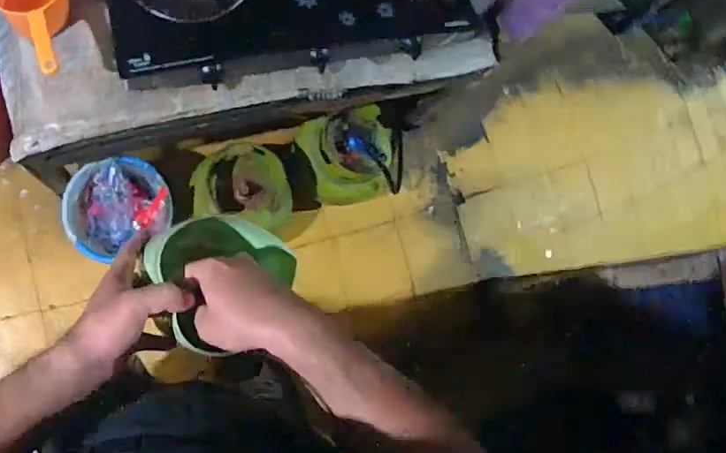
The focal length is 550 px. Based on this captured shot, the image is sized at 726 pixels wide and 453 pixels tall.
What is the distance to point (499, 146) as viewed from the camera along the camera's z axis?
5.682ft

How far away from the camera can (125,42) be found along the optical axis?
82.0 cm

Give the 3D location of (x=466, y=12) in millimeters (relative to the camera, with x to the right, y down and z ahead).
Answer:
(237, -434, 1080)

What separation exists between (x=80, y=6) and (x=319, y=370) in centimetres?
83.1

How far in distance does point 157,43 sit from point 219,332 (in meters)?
0.597

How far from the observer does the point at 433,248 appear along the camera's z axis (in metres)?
1.599

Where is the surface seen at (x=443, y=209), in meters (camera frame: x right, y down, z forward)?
(0.242, -0.047, 1.632)

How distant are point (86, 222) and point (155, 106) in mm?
396

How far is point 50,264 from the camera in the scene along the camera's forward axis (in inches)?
50.68

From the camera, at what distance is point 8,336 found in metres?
1.191

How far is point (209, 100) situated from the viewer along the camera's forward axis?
3.018 feet

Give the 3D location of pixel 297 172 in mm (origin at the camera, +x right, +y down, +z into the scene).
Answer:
(-161, -132, 1335)

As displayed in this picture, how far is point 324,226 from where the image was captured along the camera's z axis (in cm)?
142.9

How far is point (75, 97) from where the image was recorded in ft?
2.775

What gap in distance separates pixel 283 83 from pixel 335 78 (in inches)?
4.25

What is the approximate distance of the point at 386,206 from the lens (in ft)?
4.920
